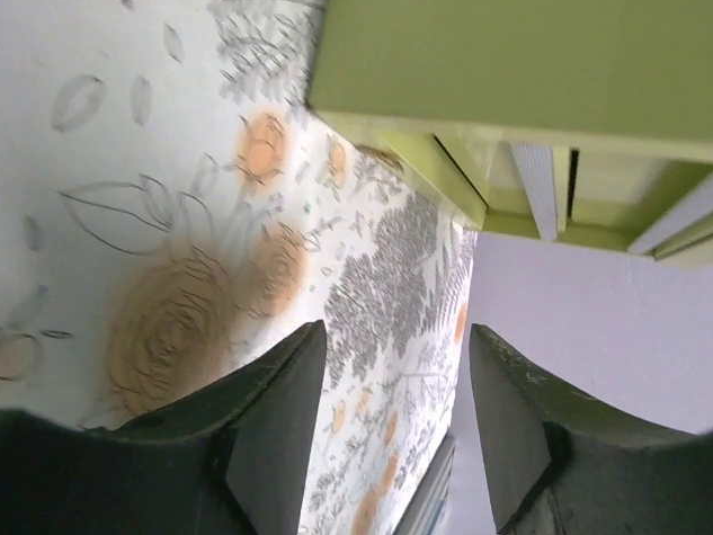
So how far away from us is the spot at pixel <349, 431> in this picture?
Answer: Estimated at 24.2 centimeters.
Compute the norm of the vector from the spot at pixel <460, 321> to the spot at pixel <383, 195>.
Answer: About 25.6 centimeters apart.
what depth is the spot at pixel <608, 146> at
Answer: I'd estimate 12.1 centimeters.
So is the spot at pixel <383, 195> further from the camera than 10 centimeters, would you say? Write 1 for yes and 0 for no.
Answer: 1
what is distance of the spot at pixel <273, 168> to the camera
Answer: 14.6 centimeters, roughly.
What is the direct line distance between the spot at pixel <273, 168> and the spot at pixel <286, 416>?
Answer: I'd say 7.6 centimeters.
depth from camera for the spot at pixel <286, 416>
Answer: Looks like 10.0 centimeters.
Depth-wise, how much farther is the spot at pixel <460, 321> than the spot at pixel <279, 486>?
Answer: 35.8 centimeters more distance.
